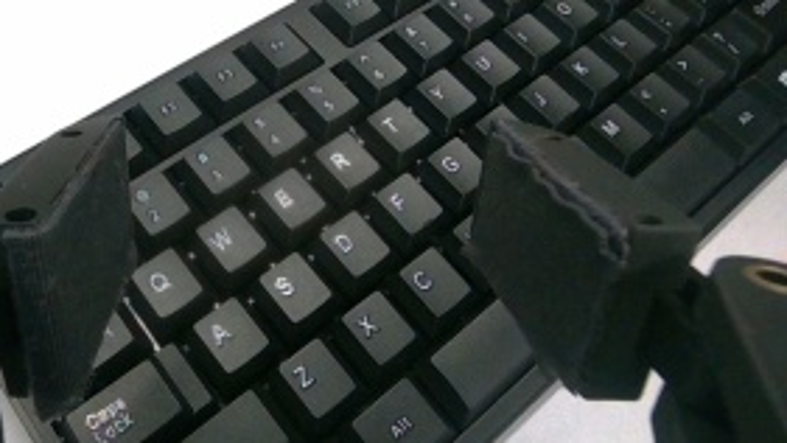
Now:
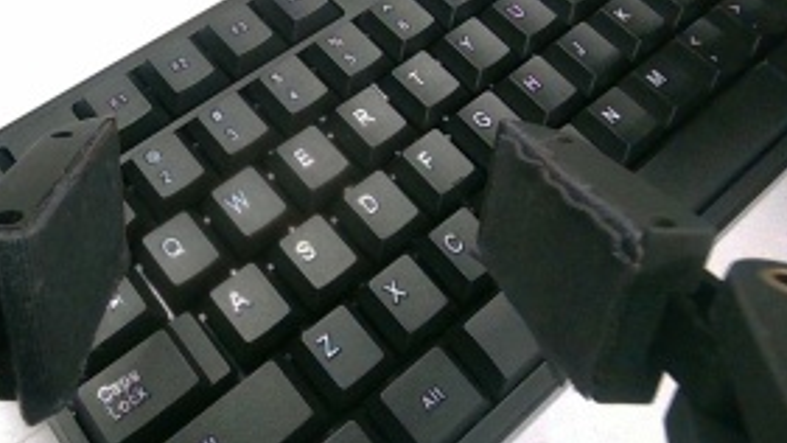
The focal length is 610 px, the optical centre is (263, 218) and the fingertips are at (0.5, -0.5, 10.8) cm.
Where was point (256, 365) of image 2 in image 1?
[236, 395]
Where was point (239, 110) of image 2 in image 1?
[224, 153]
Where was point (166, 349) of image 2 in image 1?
[151, 378]
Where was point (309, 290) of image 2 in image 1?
[287, 323]
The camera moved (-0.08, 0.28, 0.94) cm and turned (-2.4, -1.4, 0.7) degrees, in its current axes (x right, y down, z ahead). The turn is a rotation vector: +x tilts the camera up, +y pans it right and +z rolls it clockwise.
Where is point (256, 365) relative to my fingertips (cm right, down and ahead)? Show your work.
In image 1: (236, 395)
Lens distortion: small
With the camera's turn undone = (236, 395) rotated by (2.4, 1.4, -0.7) degrees = (253, 368)
Parallax in x = 253 − 256 = -3 px, too small to triangulate
Estimated depth ≈ 12.9 cm
Right of the camera = (x − centre x) × depth ÷ focal length = (256 − 263) × 12.9 ÷ 610 = -0.1 cm
Down from the camera = (y − centre y) × depth ÷ focal length = (365 − 218) × 12.9 ÷ 610 = 3.1 cm
From the fingertips = (right, down, depth) − fingertips = (-0.1, 3.1, 12.9) − (0.5, -0.5, 10.8) = (-0.6, 3.6, 2.1) cm
Would the fingertips close on that exact spot? no
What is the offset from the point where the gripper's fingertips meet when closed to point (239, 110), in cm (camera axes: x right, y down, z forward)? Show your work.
In image 1: (224, 153)
Lens distortion: small
With the camera's turn undone = (224, 153) rotated by (2.4, 1.4, -0.7) degrees = (238, 128)
Parallax in y = 128 − 110 = 18 px
Pixels from centre = 128 − 218 = -90 px
Depth = (focal length × move down − pixels from centre × move ahead) ÷ parallax = (610 × 0.28 − (-90) × 0.94) ÷ 18 = (170.8 − (-84.6)) ÷ 18 = 255.4 ÷ 18 = 14.2 cm
Right of the camera = (x − centre x) × depth ÷ focal length = (239 − 263) × 14.2 ÷ 610 = -0.6 cm
Down from the camera = (y − centre y) × depth ÷ focal length = (110 − 218) × 14.2 ÷ 610 = -2.5 cm
From the fingertips = (right, down, depth) − fingertips = (-0.6, -2.5, 14.2) − (0.5, -0.5, 10.8) = (-1.1, -2.0, 3.4) cm
Would the fingertips close on that exact spot? no
